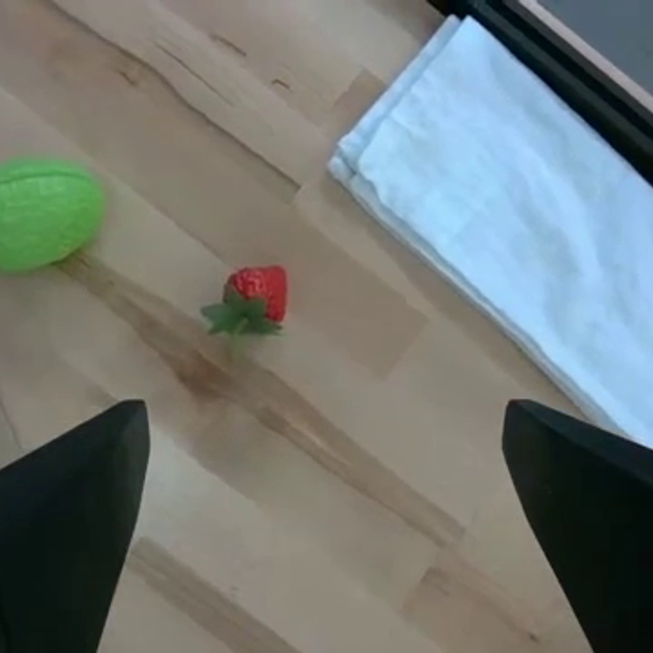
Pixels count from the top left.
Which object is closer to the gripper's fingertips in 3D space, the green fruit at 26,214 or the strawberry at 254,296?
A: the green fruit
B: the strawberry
B
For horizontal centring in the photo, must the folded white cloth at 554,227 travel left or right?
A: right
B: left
B
